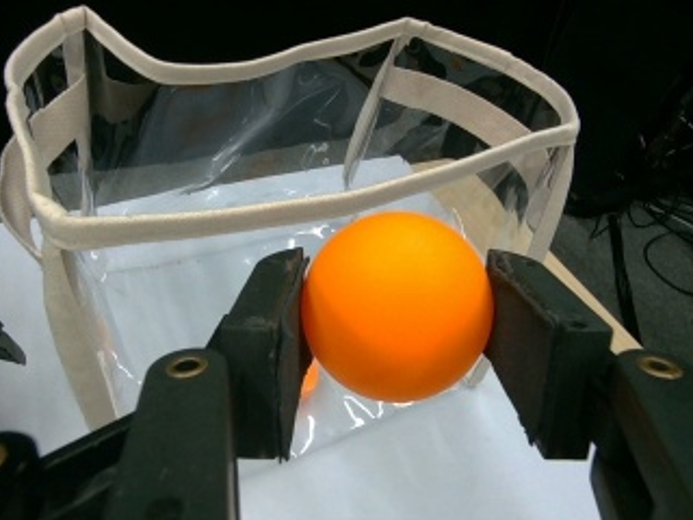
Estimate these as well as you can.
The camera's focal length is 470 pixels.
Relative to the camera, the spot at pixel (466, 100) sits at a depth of thirty-three centimetres.
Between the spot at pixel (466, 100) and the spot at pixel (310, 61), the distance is twelve centimetres.
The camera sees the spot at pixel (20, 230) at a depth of nineteen centimetres.
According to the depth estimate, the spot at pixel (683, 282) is one hundred forty-two centimetres from the camera.
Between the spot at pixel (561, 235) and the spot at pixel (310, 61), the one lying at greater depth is the spot at pixel (561, 235).
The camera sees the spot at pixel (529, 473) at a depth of thirty-two centimetres.
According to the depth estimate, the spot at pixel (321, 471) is thirty centimetres from the camera.
